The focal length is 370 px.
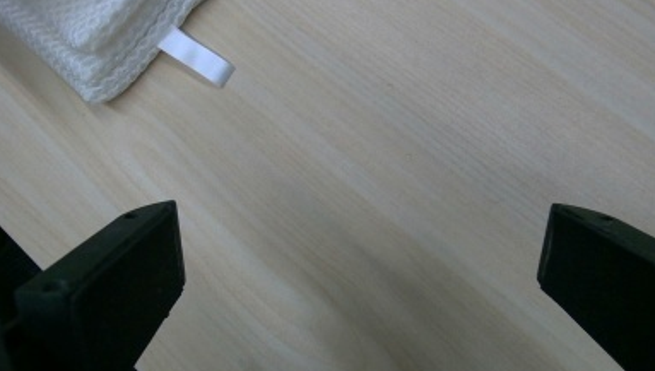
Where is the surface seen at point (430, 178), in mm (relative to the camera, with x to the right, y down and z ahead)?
(39, -3, 140)

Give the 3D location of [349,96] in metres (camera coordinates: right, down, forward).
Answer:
(0.009, -0.035, 0.147)

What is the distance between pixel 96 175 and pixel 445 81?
0.149 m

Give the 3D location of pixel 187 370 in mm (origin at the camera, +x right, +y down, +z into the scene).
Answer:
(-55, 73, 144)

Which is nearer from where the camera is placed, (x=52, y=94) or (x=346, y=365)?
(x=346, y=365)

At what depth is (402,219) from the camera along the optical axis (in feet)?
0.460

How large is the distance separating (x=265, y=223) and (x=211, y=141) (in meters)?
0.041

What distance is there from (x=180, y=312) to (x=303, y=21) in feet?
0.418

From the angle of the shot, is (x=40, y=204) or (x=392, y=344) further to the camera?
(x=40, y=204)

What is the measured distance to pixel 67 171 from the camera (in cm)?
16.0

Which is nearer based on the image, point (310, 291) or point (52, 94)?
point (310, 291)

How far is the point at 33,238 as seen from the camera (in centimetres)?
15.9

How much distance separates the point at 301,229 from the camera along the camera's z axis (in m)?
0.144

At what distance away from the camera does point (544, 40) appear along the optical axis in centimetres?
14.0

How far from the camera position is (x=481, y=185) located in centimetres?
13.8

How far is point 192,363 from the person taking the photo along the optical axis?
14.4 centimetres

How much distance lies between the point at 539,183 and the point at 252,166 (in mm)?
109

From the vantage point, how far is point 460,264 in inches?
5.35

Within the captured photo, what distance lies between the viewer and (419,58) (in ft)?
0.477

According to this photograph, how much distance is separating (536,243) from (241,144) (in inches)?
4.63

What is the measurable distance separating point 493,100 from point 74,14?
0.570 ft
